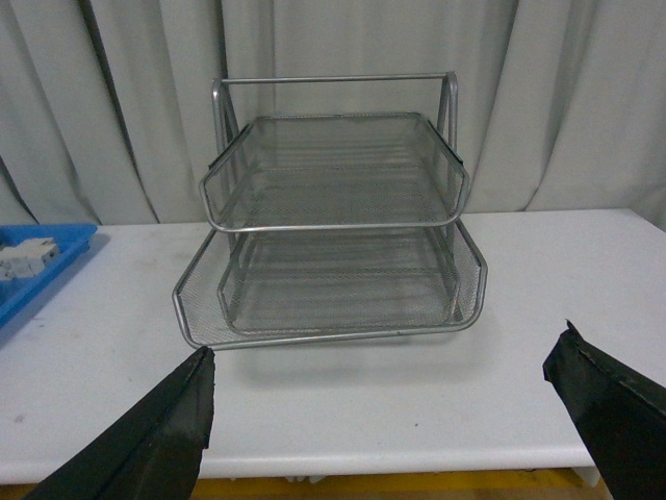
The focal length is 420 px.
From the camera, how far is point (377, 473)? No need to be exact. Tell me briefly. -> The camera sees point (377, 473) at a depth of 14in.
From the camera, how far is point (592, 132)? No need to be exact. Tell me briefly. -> The camera sees point (592, 132) at a depth of 26in.
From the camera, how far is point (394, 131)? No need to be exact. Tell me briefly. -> The camera sees point (394, 131) at a depth of 26in.
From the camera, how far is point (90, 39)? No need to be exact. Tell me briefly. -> The camera sees point (90, 39) at a depth of 24in.
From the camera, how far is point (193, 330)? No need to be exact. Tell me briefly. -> The camera sees point (193, 330) at a depth of 14in.
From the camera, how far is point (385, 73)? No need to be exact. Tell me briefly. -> The camera sees point (385, 73) at a depth of 24in.
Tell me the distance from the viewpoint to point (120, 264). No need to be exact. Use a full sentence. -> The distance between the camera and point (120, 264) comes out to 26in.
